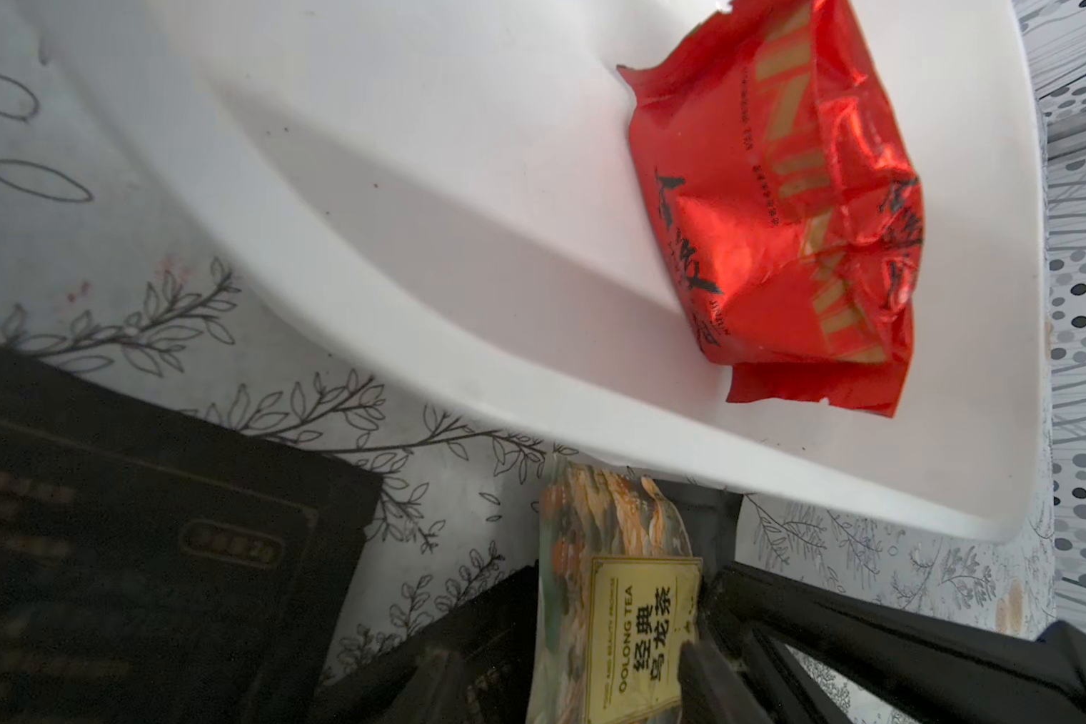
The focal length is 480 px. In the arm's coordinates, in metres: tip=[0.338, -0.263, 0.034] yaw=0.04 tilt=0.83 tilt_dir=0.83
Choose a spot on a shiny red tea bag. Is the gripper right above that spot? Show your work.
Shiny red tea bag: pixel (782, 209)
Spot straight below the gripper: (535, 651)
Gap right in the image ≈ 0.045 m
Gap up in the image ≈ 0.091 m
Image right, in the arm's axes = (cos(yaw), sin(yaw)) = (cos(0.04), sin(0.04)) = (0.999, 0.040)
Image up, in the arm's axes = (-sin(yaw), cos(yaw)) = (-0.040, 0.999)
Move = gap right · image right + gap up · image up = 0.045 · (0.999, 0.040) + 0.091 · (-0.040, 0.999) = (0.041, 0.093) m
New position = tip + move = (0.338, -0.263) + (0.041, 0.093) = (0.379, -0.170) m
Distance to move = √(0.041² + 0.093²) = 0.102 m
Lined up (within 0.02 m)? 0.102 ≥ 0.02, so no
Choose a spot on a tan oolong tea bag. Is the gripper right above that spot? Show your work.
Tan oolong tea bag: pixel (611, 634)
Spot straight below the gripper: (535, 651)
Gap right in the image ≈ 0.022 m
Gap up in the image ≈ -0.001 m
Image right, in the arm's axes = (cos(yaw), sin(yaw)) = (cos(0.04), sin(0.04)) = (0.999, 0.040)
Image up, in the arm's axes = (-sin(yaw), cos(yaw)) = (-0.040, 0.999)
Move = gap right · image right + gap up · image up = 0.022 · (0.999, 0.040) + (-0.001) · (-0.040, 0.999) = (0.022, 0.000) m
New position = tip + move = (0.338, -0.263) + (0.022, 0.000) = (0.360, -0.263) m
Distance to move = √(0.022² + 0.000²) = 0.022 m
Lined up (within 0.02 m)? 0.022 ≥ 0.02, so no
